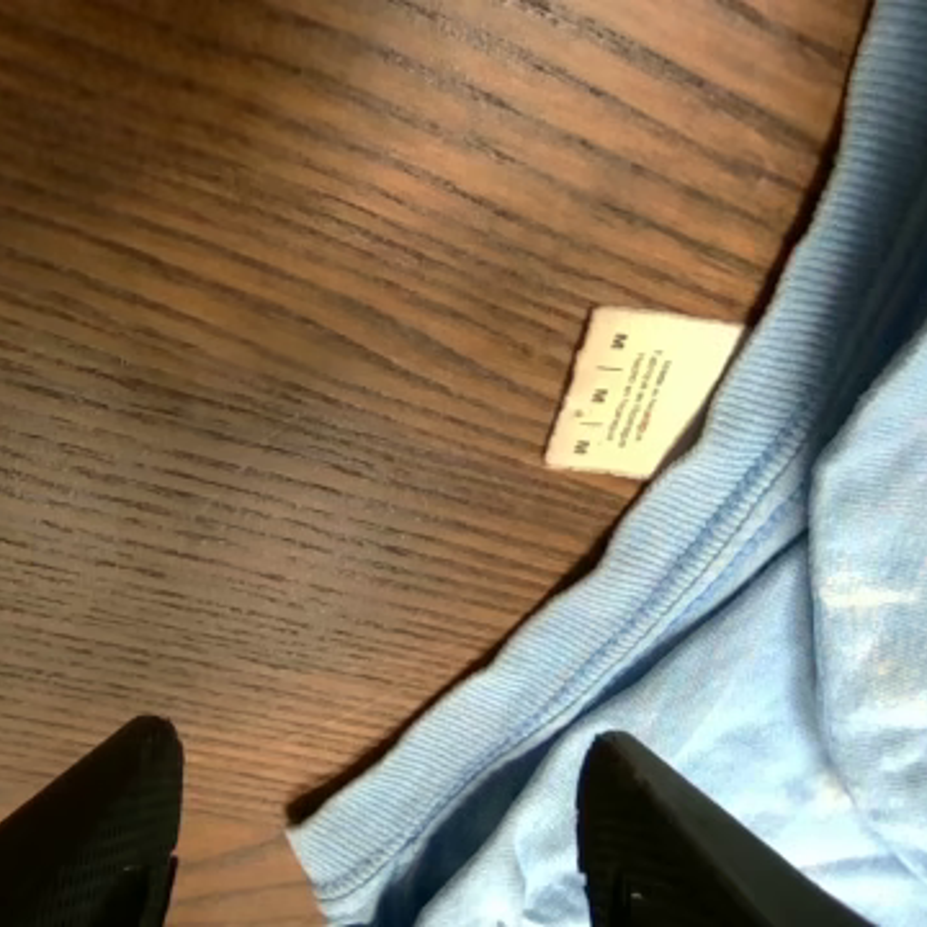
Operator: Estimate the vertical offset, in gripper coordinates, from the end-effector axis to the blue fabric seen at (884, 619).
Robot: down: 0.8 inches
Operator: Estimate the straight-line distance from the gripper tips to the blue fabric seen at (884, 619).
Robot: 4.3 inches
